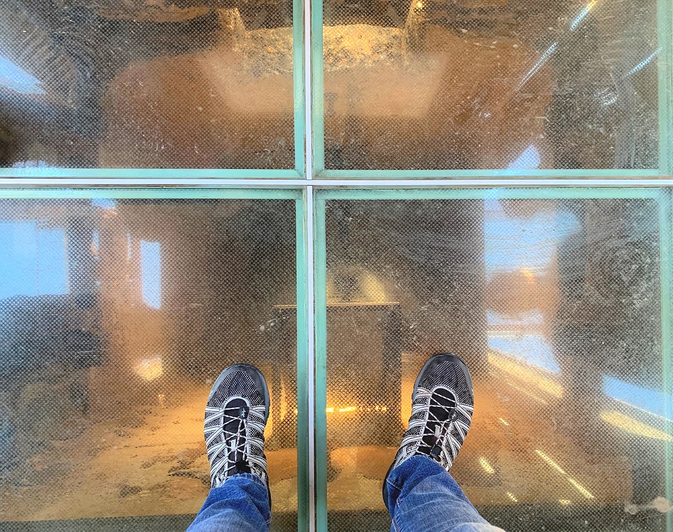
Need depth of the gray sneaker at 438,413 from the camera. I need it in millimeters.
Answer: The gray sneaker at 438,413 lies at roughly 741 millimeters from the camera.
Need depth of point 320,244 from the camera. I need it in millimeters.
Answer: Point 320,244 lies at roughly 746 millimeters from the camera.
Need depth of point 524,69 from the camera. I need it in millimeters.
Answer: Point 524,69 lies at roughly 759 millimeters from the camera.
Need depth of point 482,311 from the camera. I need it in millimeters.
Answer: Point 482,311 lies at roughly 759 millimeters from the camera.
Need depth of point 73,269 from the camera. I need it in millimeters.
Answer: Point 73,269 lies at roughly 733 millimeters from the camera.
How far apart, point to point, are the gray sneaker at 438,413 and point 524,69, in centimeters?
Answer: The actual distance between the gray sneaker at 438,413 and point 524,69 is close to 60.1 centimeters.
